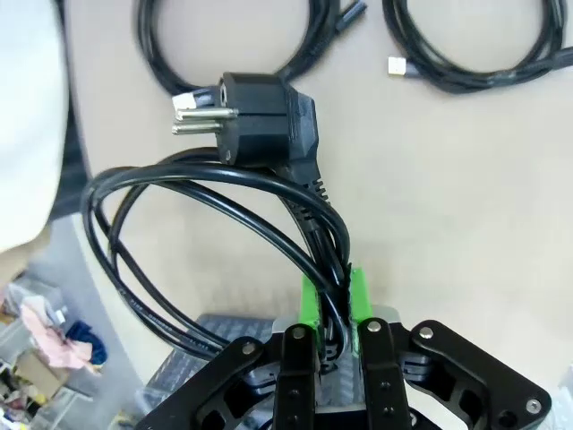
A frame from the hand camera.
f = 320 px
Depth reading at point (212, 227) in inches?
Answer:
12.0
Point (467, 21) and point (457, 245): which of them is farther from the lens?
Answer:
point (457, 245)
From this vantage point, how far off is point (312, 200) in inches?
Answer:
4.6
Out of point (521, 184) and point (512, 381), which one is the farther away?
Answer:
point (521, 184)
